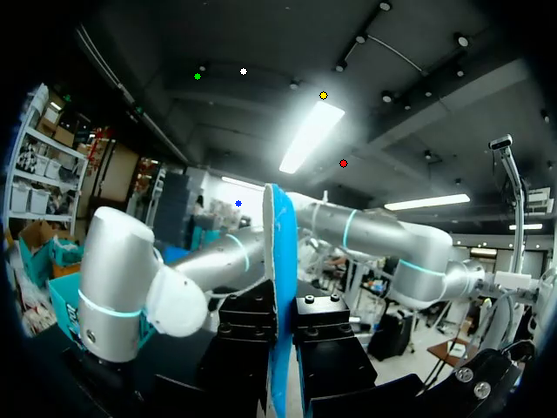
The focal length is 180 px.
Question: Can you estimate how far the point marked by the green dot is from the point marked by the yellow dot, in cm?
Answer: about 192 centimeters

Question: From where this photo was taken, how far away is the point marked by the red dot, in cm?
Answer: about 310 centimeters

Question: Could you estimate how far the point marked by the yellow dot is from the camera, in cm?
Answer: about 198 centimeters

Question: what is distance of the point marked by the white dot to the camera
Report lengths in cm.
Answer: about 182 centimeters

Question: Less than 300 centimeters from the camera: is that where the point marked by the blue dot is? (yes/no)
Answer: no

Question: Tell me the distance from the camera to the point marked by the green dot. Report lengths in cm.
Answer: about 198 centimeters

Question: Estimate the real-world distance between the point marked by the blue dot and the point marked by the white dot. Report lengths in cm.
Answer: about 344 centimeters

